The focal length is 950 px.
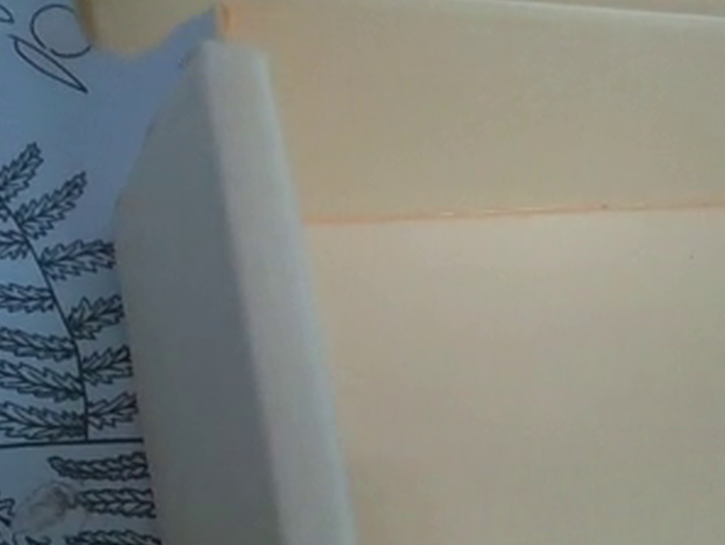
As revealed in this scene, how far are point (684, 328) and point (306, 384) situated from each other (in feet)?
0.283

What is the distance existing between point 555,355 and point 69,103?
0.231 feet

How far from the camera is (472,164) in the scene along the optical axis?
0.116 meters

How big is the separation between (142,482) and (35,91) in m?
0.048

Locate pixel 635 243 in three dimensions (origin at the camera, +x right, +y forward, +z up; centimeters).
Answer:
(4.0, 14.2, 0.4)

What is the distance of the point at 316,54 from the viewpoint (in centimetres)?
8.7

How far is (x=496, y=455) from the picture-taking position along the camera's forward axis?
0.121m

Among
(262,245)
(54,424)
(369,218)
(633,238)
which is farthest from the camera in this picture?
(633,238)

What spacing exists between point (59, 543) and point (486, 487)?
0.172 ft

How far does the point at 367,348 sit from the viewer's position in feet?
0.386

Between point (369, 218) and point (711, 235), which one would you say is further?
point (711, 235)

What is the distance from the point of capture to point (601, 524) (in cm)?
12.5

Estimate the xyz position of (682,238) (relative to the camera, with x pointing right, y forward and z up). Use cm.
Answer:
(4.8, 14.7, 0.5)

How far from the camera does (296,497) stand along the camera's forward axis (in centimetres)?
6.9

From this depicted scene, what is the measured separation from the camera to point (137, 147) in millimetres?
116

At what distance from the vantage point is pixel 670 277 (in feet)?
0.470

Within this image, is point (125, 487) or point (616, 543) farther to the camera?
point (616, 543)

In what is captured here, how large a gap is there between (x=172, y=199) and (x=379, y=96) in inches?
0.94

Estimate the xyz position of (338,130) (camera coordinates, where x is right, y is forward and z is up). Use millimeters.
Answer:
(-3, 100, 14)

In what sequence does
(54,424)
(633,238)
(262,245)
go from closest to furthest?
(262,245)
(54,424)
(633,238)

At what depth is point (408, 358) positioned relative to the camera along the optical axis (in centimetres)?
11.9
